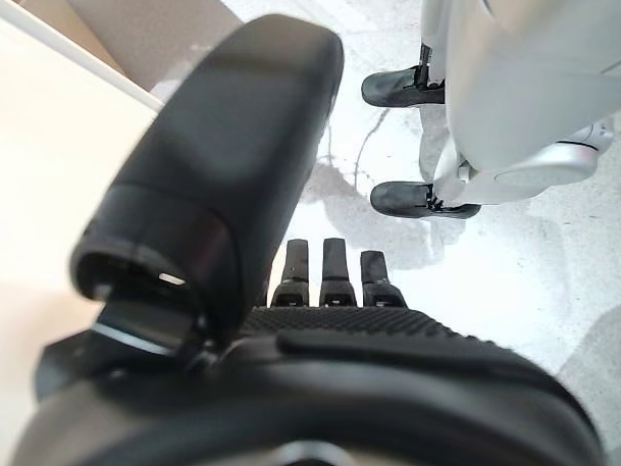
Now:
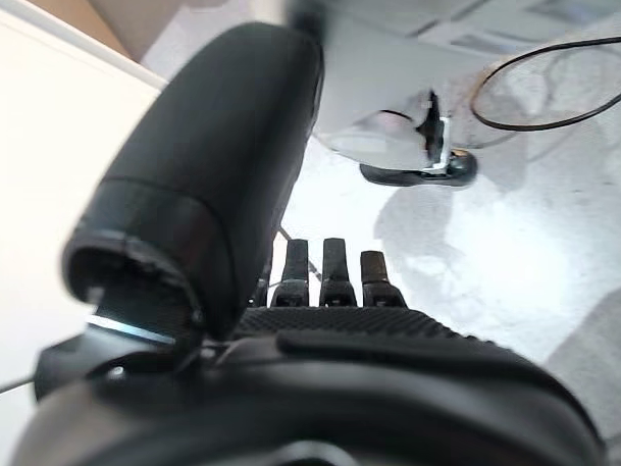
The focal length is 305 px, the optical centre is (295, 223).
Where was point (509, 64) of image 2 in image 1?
hidden
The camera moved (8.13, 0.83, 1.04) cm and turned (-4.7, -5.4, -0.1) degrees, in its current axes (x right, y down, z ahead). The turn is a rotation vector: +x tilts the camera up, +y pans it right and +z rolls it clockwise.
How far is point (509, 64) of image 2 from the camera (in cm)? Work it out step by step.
Match in image 1: hidden, so can't triangulate
Depth ~ 49.1 cm
